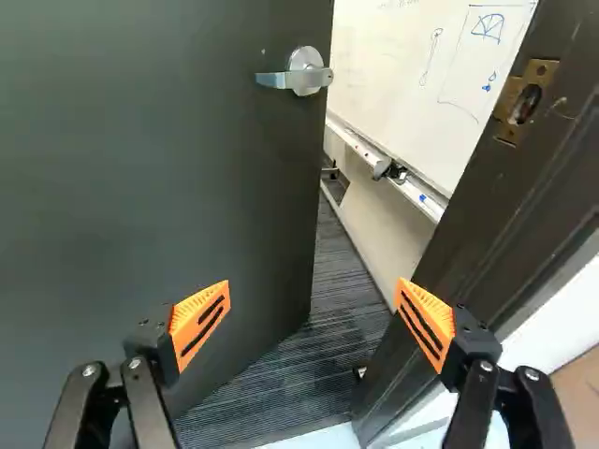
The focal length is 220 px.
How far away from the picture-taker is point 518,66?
20.1cm

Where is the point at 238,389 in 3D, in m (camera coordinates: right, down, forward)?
(-0.272, 0.614, 0.878)

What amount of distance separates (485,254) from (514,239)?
0.111ft

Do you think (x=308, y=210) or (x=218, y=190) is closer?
(x=218, y=190)

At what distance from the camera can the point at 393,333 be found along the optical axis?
1.535 ft

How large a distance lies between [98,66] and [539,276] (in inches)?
21.26

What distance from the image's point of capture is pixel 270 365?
95.1 cm

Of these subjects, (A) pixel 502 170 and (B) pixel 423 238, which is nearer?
(A) pixel 502 170

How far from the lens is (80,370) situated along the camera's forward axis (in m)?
0.098

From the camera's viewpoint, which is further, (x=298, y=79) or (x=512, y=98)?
(x=298, y=79)

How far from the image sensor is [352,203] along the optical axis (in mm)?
1653

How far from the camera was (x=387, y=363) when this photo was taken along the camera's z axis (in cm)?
50.0

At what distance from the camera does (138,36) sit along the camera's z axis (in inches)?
10.86

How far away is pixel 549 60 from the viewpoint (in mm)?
172

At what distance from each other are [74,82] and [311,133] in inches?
15.63

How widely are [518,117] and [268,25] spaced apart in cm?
37.8

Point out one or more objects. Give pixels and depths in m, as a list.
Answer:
- gap showed striped carpet (324,333): 1.070 m
- whiteboard (421,84): 0.732 m

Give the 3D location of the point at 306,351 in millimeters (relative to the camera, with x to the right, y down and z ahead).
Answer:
(-3, 527, 1003)
